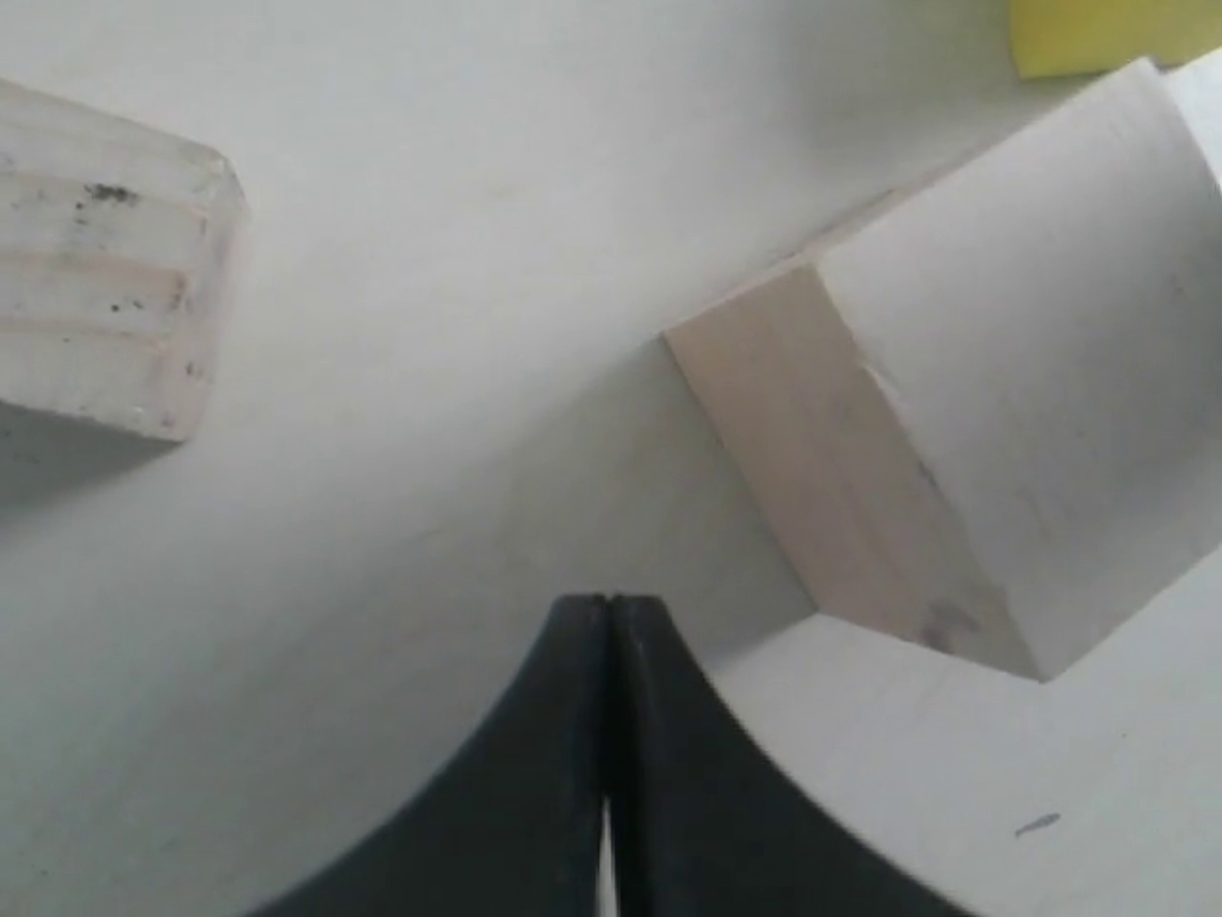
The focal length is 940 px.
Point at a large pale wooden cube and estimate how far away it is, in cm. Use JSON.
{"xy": [965, 400], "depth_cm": 15.4}
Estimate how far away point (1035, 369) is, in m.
0.158
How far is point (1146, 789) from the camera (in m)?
0.253
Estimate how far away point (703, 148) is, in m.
0.232
